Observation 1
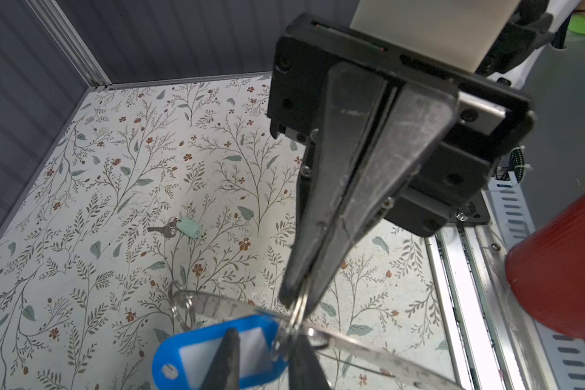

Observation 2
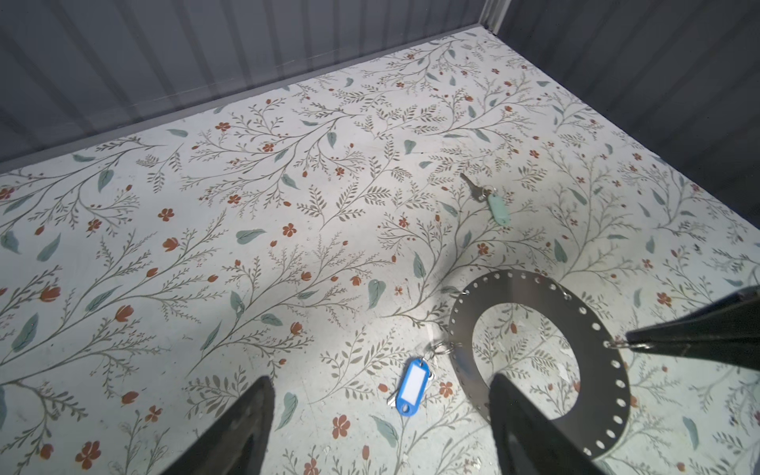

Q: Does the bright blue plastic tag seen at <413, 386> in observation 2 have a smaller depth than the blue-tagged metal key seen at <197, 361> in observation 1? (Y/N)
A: N.
